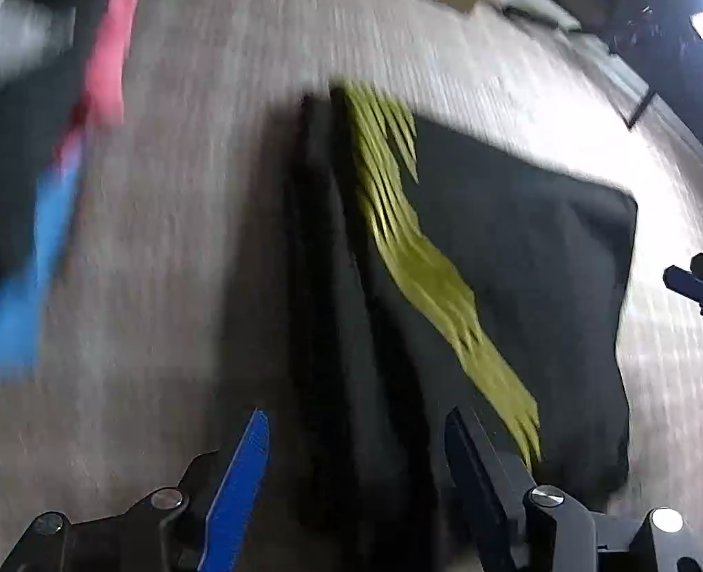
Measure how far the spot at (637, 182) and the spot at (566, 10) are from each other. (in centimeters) 28.5 centimeters
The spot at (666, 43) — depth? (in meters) 0.394 meters
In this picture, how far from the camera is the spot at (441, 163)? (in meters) 0.213 meters
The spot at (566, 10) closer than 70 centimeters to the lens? yes
